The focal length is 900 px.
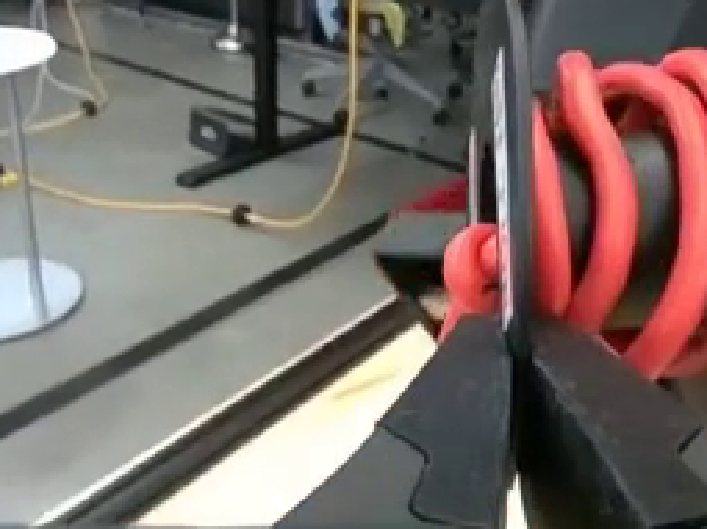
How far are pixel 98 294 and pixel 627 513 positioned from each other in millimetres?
2434

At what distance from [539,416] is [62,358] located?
2168mm

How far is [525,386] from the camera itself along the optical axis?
8.7 cm

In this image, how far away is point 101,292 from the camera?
241.3 centimetres

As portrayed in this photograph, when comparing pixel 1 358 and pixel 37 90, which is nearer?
pixel 1 358

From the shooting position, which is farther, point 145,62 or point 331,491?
point 145,62

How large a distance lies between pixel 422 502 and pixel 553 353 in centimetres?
3.1

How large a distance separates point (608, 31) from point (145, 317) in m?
2.21

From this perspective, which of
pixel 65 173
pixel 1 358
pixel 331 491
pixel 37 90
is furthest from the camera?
pixel 37 90

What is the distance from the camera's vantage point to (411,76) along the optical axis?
3.77 m

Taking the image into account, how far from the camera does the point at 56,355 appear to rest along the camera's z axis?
2143 mm

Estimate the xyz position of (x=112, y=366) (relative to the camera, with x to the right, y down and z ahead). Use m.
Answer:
(-0.548, 0.231, 2.112)

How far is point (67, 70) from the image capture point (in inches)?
162.06

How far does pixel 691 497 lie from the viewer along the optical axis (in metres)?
0.06

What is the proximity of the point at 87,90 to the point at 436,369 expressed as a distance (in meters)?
4.05

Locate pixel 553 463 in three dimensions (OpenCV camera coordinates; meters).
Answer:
(0.018, 0.018, 0.081)

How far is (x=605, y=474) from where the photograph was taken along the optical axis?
0.07 meters

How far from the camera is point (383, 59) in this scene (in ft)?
12.15

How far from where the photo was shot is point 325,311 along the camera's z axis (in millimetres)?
2352

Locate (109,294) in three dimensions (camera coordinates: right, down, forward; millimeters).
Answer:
(-633, 76, 2399)

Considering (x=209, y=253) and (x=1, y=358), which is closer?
(x=1, y=358)

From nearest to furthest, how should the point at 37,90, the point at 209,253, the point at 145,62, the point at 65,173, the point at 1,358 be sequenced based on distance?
the point at 1,358
the point at 209,253
the point at 65,173
the point at 37,90
the point at 145,62

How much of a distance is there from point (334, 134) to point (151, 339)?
1.52 metres
